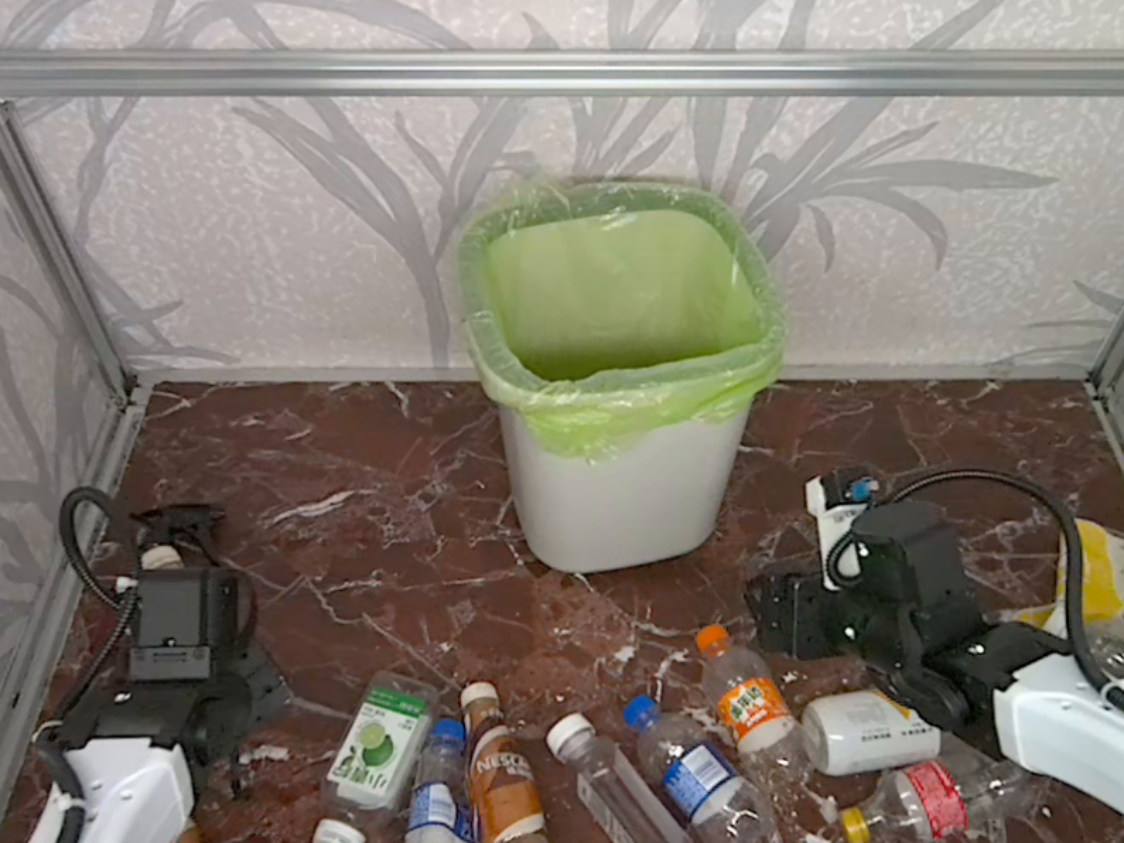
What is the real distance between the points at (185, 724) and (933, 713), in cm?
45.3
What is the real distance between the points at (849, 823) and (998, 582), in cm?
33.0
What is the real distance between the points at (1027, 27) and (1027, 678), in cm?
66.1
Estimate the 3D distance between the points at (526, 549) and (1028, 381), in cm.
65.1
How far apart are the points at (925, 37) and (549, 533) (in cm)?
58.8
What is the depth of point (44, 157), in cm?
104.8
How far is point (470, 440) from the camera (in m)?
1.183
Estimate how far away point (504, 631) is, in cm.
101.9
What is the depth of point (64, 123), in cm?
102.3
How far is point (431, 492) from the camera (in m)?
1.135
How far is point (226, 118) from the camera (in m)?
1.025
